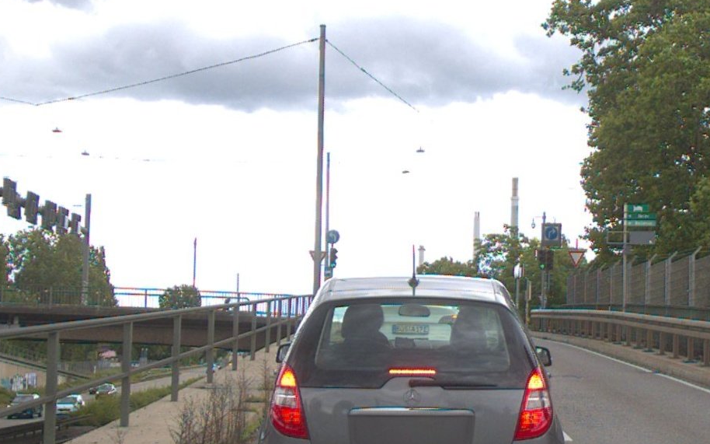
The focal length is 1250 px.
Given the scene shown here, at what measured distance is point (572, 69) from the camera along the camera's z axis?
4439 cm

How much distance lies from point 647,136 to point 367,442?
31228 mm

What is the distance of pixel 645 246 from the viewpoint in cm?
4009

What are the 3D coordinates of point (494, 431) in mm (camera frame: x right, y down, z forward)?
(754, 1082, 6708)

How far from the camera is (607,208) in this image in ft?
138

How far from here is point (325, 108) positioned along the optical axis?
5282cm

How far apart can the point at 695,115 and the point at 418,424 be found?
3313cm

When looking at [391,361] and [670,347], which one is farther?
[670,347]

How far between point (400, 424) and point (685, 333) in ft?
61.4

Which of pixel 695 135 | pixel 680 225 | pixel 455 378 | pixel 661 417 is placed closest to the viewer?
pixel 455 378

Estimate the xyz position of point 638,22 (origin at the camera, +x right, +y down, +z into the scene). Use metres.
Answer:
(9.23, -6.23, 40.66)

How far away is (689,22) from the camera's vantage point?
120ft

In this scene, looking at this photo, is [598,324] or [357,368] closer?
[357,368]

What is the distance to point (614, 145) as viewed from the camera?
37.2 m

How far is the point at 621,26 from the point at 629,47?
3.83ft

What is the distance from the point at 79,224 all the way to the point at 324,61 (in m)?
29.6

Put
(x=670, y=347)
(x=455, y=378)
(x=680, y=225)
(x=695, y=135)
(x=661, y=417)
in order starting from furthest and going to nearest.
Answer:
(x=680, y=225), (x=695, y=135), (x=670, y=347), (x=661, y=417), (x=455, y=378)

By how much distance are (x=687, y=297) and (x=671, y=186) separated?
999 centimetres

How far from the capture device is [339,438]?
6.72m

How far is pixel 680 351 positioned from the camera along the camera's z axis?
89.5 ft

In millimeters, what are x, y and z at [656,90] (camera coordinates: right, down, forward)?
(8479, -3543, 34948)

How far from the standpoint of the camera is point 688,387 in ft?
63.4

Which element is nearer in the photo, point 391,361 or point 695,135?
point 391,361
